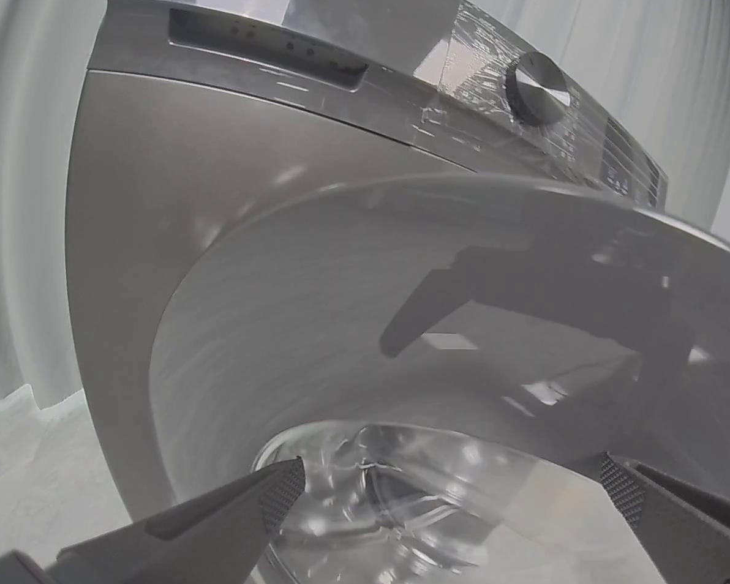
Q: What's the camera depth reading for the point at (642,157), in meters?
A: 0.270
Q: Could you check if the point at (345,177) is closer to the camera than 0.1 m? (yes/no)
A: No.
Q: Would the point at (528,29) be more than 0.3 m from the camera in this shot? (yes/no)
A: Yes.
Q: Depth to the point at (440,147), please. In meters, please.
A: 0.209
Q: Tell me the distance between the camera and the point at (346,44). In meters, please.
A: 0.164
